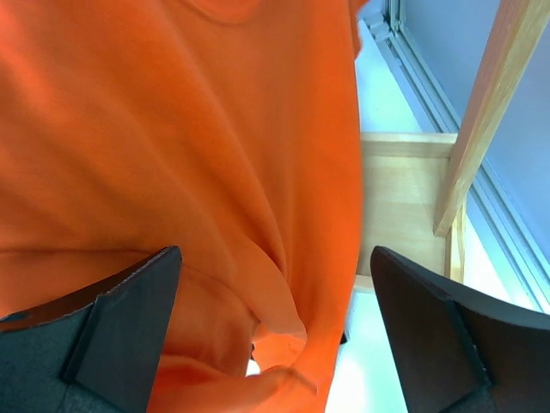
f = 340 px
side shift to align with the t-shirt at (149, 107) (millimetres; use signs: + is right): -51
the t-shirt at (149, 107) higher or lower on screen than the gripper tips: higher
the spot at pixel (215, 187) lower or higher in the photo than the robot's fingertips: higher
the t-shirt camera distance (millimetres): 137
